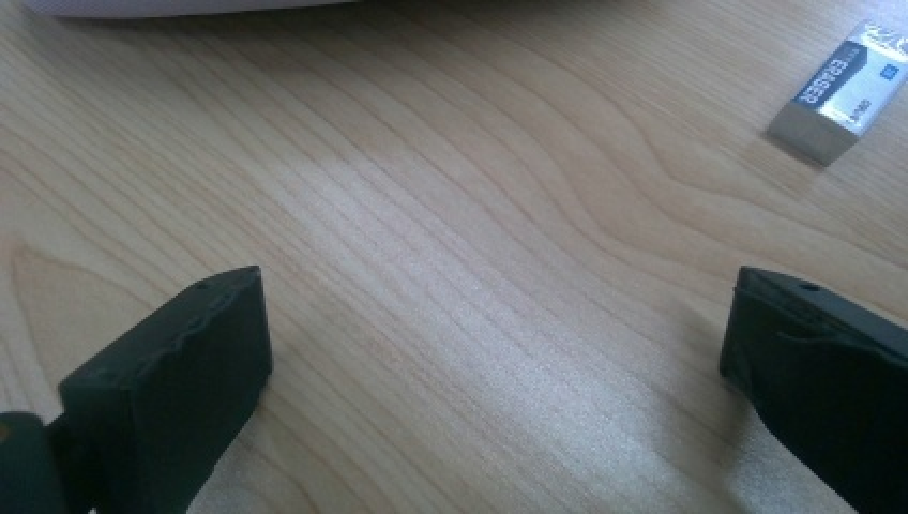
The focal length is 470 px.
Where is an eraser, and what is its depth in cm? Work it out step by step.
Pixel: (844, 91)
Opposite edges: (819, 69), (875, 120)
Size in pixels = √((875 − 819)² + (120 − 69)²) = 76 px
Real size ≈ 1.8 cm
Distance from the camera = focal length × real size / size in pixels = 470 × 1.8 / 76 = 11.1 cm
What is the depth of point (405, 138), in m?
0.124
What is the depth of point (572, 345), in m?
0.098
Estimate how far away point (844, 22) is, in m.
0.144
